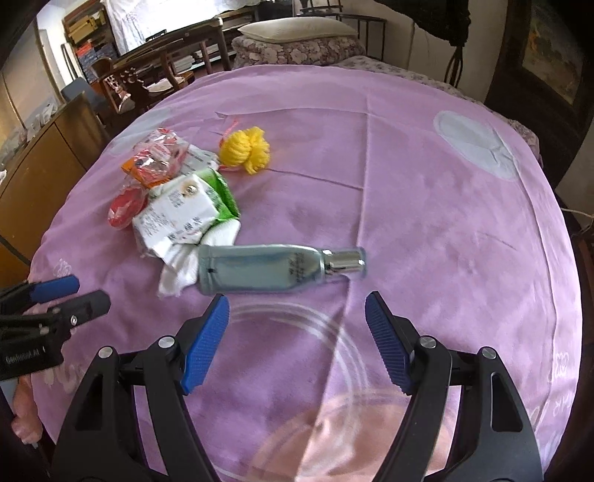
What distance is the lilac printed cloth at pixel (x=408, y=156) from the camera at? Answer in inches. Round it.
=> About 9 in
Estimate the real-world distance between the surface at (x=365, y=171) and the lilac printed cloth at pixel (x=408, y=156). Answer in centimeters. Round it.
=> About 6 cm
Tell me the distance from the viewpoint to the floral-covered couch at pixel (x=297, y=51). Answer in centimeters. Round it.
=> About 96 cm
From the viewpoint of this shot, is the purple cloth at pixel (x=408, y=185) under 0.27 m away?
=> Yes
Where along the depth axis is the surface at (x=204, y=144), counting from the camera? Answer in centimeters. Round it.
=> About 27 cm
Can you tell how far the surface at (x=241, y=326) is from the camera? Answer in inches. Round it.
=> About 6 in
